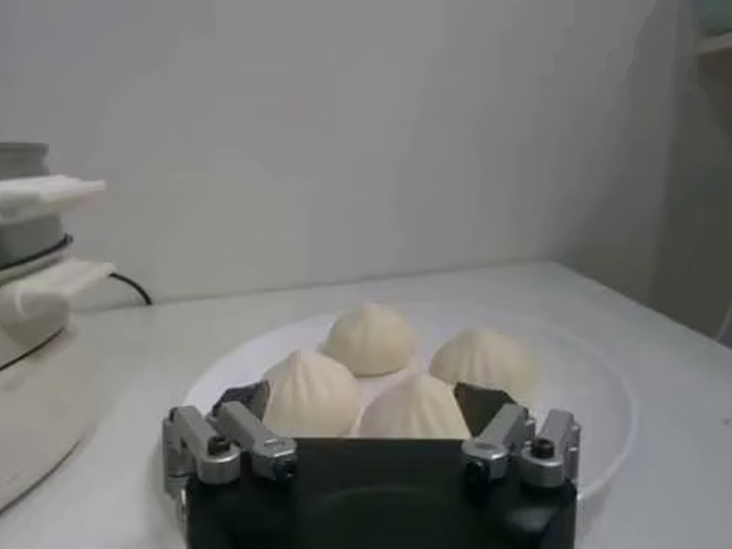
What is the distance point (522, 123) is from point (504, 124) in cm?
2.6

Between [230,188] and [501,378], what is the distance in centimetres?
45.8

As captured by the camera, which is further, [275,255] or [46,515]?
[275,255]

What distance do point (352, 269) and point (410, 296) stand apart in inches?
3.73

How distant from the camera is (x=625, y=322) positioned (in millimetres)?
527

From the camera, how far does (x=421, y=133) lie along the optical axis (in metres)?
0.660

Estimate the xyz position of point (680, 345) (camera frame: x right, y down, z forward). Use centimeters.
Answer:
(29.3, 6.6, 46.8)

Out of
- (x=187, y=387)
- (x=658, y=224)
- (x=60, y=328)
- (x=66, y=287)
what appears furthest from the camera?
(x=658, y=224)

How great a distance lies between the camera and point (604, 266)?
76.2 cm

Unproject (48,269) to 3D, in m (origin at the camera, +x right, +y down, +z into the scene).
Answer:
(-0.206, -0.003, 0.305)

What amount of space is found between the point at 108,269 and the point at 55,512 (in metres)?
0.165

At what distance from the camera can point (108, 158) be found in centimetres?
62.5

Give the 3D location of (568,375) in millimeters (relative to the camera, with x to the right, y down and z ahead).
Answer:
(154, 77, 378)

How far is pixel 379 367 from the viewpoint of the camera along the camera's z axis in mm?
412

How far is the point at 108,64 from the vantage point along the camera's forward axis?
595 mm

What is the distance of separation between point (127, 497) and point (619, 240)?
0.722 m

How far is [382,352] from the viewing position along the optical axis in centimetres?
40.6

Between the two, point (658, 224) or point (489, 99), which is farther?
point (658, 224)

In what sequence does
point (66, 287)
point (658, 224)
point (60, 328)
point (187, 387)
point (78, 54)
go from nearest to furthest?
point (66, 287) < point (60, 328) < point (187, 387) < point (78, 54) < point (658, 224)

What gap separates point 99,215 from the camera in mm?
637

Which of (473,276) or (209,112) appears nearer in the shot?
(209,112)

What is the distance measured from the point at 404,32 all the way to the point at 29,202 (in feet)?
1.683

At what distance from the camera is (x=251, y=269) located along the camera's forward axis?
682 millimetres
